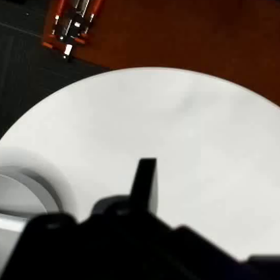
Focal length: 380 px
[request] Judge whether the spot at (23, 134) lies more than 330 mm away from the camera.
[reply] Yep
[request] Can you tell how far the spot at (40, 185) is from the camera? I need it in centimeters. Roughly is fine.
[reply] 57
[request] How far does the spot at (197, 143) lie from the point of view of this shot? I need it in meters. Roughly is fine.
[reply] 0.50
